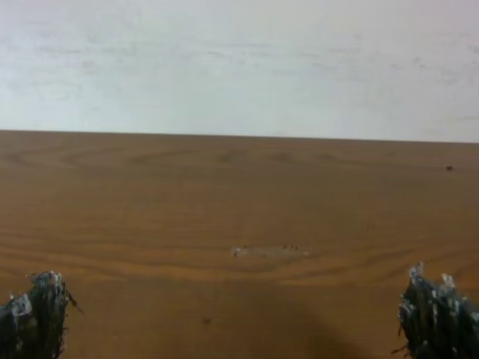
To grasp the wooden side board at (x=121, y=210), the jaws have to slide left.
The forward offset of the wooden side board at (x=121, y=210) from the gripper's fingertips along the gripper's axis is 29 cm.
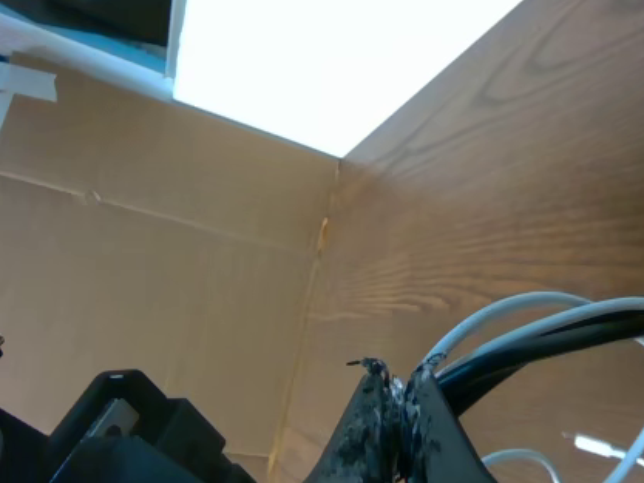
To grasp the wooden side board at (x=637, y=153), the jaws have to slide right.
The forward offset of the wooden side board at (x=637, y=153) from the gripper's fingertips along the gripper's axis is 28 cm.
